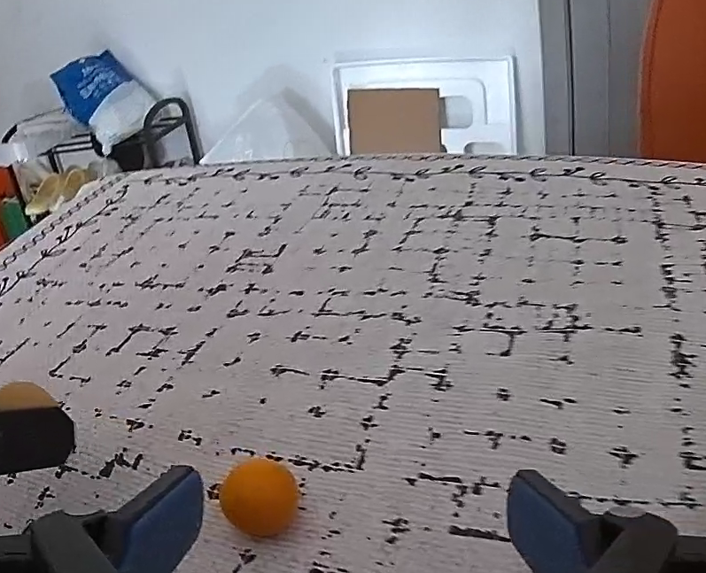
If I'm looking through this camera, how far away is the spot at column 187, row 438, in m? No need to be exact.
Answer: 0.24 m
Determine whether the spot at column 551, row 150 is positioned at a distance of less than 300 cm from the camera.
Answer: Yep
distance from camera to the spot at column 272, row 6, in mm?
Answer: 1642 mm
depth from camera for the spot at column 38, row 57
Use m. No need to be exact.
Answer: 1.91 m
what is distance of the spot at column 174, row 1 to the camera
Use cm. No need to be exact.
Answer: 171 cm
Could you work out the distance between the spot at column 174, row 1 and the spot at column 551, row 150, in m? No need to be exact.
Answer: 1.11 m
